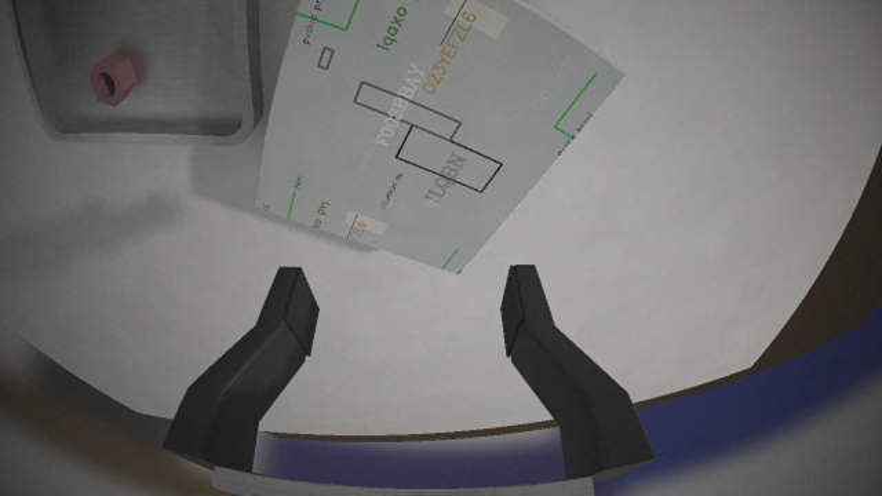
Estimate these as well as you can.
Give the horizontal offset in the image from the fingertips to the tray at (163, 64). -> 13.3cm left
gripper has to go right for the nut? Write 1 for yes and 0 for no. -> 0
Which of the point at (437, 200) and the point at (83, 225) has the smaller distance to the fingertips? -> the point at (437, 200)
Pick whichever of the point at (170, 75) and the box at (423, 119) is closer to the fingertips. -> the box
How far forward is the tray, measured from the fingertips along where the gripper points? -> about 9.8cm
